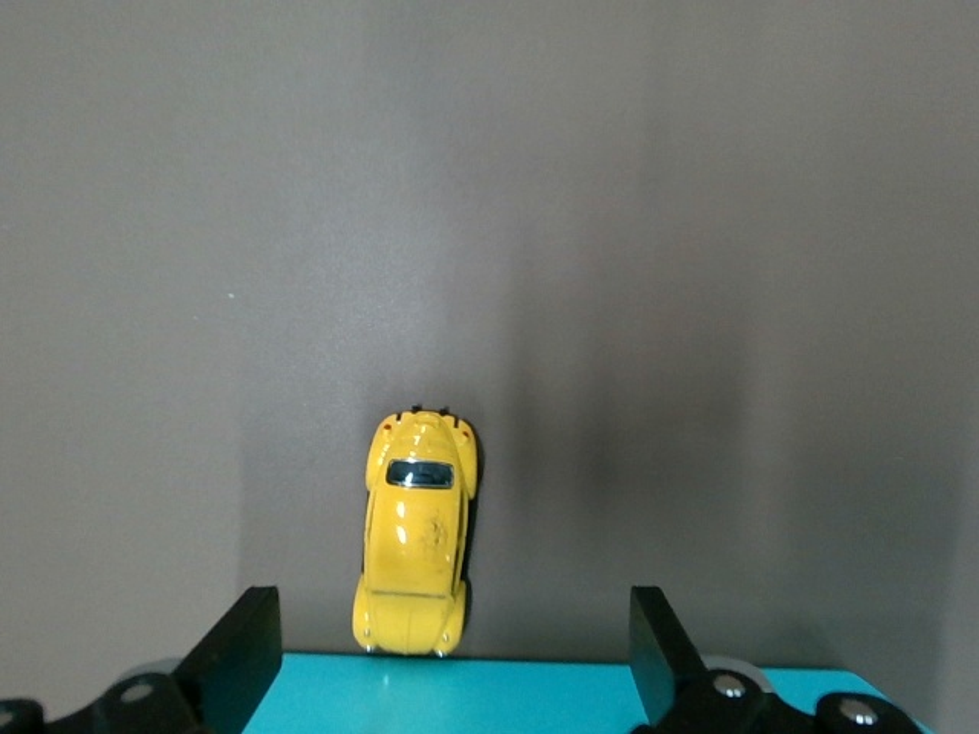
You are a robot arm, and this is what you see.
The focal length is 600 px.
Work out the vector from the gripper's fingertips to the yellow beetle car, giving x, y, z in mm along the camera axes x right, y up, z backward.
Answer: (-21, -1, -70)
